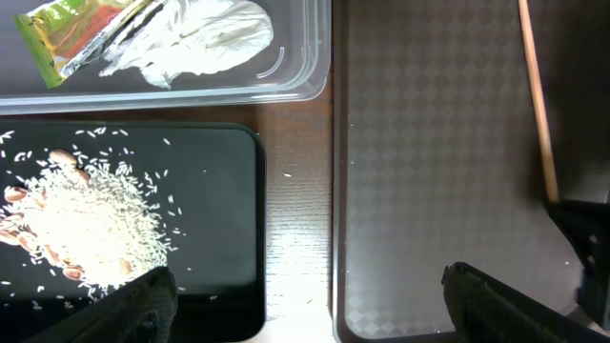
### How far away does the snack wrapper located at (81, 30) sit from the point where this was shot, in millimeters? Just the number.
203

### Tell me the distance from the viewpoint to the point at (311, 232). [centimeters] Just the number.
28.9

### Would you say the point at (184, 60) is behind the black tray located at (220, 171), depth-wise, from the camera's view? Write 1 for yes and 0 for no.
0

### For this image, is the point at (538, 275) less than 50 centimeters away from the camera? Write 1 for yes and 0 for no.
1

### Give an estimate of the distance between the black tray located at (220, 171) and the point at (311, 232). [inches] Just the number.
3.9

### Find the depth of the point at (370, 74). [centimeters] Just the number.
25.9

